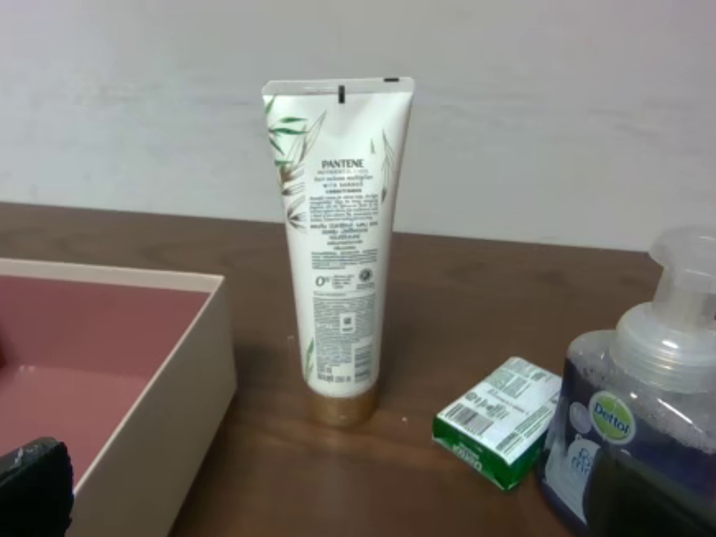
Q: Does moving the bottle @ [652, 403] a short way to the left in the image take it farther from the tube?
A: no
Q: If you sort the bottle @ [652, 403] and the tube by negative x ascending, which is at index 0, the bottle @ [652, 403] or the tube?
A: the bottle
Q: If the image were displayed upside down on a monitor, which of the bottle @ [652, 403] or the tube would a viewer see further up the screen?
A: the bottle
